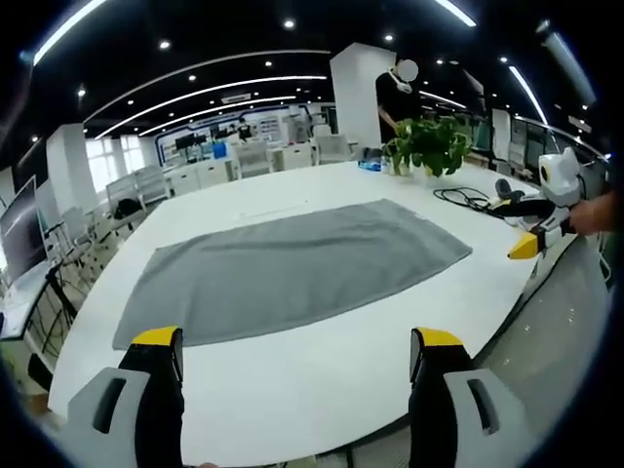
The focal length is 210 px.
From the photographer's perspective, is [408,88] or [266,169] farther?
[266,169]

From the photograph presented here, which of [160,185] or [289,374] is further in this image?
[160,185]

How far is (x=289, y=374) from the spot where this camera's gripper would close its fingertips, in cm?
12.8

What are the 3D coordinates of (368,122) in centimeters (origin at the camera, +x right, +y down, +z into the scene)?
(99.2, -187.5, 289.4)

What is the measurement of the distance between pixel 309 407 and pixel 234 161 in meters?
2.850

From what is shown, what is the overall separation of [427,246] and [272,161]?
2.650 m

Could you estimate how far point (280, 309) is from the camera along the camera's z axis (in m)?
0.288

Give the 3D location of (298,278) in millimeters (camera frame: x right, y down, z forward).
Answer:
(-14, 69, 347)

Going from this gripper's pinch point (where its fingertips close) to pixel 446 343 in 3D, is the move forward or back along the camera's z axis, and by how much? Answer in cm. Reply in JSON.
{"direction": "back", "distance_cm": 4.8}

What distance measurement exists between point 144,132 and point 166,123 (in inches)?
31.73

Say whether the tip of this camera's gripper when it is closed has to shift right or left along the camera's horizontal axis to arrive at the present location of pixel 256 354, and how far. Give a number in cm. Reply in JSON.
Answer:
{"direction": "left", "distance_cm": 6.0}

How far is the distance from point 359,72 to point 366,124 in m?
0.994

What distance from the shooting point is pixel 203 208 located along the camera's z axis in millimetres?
758

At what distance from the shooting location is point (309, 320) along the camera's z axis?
266 mm

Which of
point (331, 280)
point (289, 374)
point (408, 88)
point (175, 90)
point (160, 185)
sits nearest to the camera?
point (289, 374)

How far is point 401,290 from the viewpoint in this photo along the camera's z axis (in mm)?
292

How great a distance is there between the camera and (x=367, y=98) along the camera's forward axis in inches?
107.18

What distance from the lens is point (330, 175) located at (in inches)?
39.18

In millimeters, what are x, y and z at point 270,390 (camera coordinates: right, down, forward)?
(-40, 167, 179)

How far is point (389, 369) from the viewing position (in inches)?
7.32

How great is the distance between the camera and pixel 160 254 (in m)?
0.459

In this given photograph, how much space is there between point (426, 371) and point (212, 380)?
0.236 metres

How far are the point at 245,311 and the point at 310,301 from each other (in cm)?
10.0

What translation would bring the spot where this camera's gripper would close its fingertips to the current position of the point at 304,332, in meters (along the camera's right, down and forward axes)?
(-0.001, 0.073, 0.125)

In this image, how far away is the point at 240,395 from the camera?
0.563 ft

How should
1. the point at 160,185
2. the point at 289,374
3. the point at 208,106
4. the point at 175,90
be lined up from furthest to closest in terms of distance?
the point at 208,106, the point at 175,90, the point at 160,185, the point at 289,374

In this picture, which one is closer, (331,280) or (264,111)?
(331,280)
